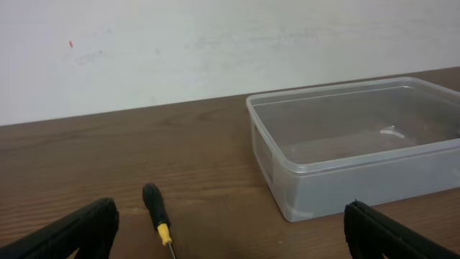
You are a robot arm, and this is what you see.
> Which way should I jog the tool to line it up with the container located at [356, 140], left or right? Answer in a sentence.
The container is positioned to the gripper's right.
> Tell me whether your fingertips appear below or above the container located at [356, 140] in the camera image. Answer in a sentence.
In the camera image, the fingertips are below the container located at [356, 140].
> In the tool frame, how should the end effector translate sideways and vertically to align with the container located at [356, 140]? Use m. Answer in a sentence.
The in-plane displacement from the gripper axis to the container located at [356, 140] amounts to 0.226 metres right and 0.130 metres down.
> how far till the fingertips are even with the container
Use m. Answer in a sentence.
The along-axis distance from the fingertips to the container works out to 0.298 metres.
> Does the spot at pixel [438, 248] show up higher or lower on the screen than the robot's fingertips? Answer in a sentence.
In the picture, the spot at pixel [438, 248] appears lower than the robot's fingertips.
